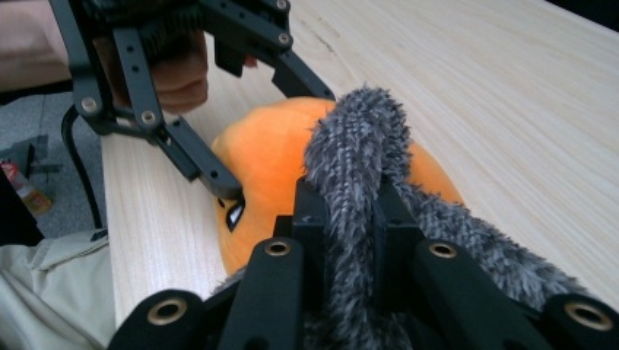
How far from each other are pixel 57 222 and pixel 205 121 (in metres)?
1.030

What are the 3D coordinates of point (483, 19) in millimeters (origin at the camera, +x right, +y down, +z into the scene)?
(235, -209, 423)

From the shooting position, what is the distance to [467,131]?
287 mm

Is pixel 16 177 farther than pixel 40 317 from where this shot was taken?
Yes

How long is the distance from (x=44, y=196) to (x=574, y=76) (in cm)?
136.3

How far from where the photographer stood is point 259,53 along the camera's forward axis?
0.163 m

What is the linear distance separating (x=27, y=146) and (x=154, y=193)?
136.5cm

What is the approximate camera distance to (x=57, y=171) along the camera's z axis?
45.58 inches

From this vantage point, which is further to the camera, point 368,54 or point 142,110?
point 368,54

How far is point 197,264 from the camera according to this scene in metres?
0.211

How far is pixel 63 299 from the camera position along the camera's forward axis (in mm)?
287

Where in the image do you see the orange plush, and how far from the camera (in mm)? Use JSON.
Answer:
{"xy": [270, 156], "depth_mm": 110}

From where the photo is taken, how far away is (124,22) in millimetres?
140

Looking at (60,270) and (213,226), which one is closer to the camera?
(213,226)

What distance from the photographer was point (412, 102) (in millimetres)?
315

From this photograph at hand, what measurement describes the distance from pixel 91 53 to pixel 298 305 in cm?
14.1

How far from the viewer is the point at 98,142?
48.15 inches

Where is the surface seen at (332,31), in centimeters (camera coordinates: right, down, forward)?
(3.0, -18.5, 40.7)
